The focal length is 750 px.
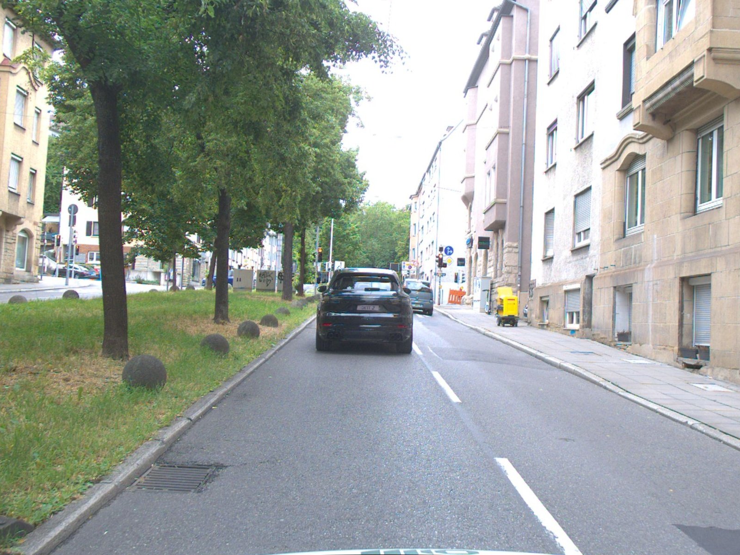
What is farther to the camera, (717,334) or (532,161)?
(532,161)

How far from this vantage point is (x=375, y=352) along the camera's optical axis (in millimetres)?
15223

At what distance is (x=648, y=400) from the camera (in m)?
11.0

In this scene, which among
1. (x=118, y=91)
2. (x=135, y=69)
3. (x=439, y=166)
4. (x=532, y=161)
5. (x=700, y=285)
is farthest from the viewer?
(x=439, y=166)

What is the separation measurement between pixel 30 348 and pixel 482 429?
20.0 feet

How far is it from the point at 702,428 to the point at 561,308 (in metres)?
15.9

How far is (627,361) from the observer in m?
15.9

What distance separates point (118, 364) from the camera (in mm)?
9807

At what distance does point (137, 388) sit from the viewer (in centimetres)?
790

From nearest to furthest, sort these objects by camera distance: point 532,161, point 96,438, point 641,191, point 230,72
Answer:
1. point 96,438
2. point 230,72
3. point 641,191
4. point 532,161

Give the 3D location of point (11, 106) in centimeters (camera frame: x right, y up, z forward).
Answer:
(-1747, 795, 3660)

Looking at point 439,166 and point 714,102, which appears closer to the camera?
point 714,102

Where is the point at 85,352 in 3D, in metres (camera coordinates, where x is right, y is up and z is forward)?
(-3.99, -1.00, 10.56)

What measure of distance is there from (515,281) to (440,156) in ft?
118

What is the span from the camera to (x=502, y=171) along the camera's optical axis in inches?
1404

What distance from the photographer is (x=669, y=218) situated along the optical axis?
652 inches

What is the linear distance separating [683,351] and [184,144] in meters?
12.4

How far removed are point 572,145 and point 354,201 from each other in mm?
17490

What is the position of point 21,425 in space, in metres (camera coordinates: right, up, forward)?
(-2.81, -1.14, 6.07)

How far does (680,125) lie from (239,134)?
9.60 meters

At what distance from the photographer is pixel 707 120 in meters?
15.0

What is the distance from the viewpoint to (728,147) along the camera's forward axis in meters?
13.9

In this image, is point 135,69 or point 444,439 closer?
point 444,439
